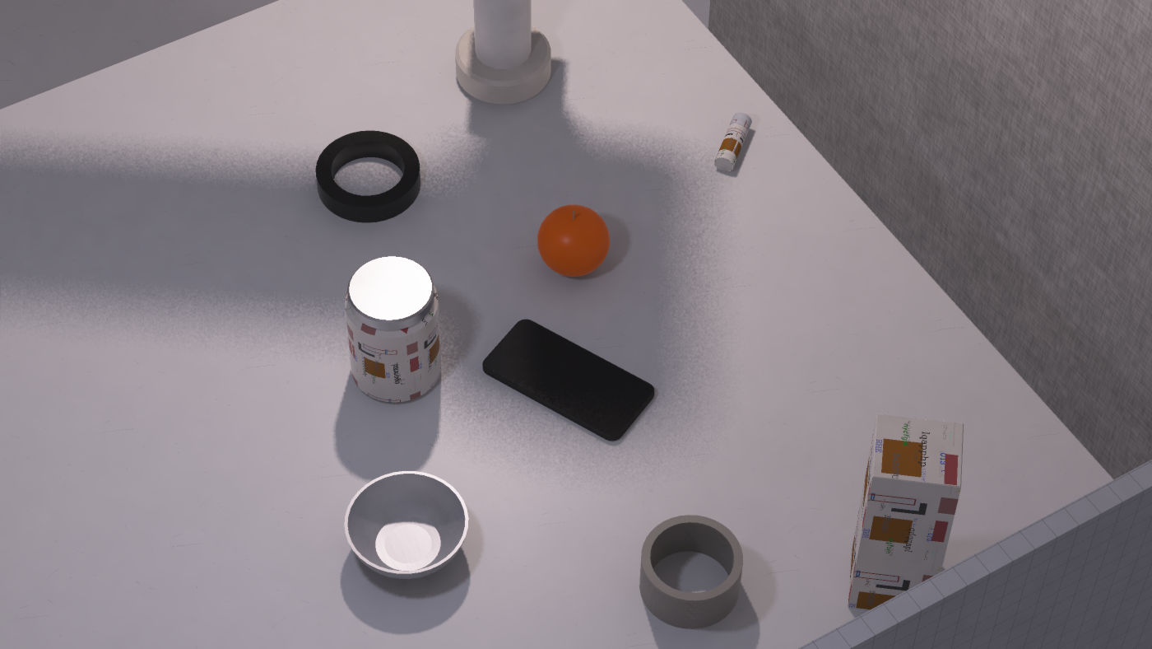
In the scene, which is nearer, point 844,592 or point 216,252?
point 844,592

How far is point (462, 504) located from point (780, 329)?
15.55 inches

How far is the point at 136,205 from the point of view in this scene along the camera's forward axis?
2498mm

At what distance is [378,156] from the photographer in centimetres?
254.2

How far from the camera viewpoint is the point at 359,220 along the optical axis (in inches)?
97.84

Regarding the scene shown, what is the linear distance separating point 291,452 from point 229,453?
60 millimetres

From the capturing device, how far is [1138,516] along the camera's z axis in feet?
6.32

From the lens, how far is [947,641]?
1.89 meters

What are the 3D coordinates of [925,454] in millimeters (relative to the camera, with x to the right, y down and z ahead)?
(298, 111, 2058)

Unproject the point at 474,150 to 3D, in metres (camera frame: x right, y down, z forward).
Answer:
(-0.108, -0.184, 2.554)

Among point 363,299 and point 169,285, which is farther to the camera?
point 169,285

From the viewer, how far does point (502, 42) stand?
8.364 feet

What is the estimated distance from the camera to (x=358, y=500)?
2.23m

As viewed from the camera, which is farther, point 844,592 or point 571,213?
point 571,213

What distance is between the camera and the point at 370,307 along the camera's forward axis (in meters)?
2.25

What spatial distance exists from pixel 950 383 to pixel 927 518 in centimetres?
31.5

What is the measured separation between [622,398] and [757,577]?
234 mm
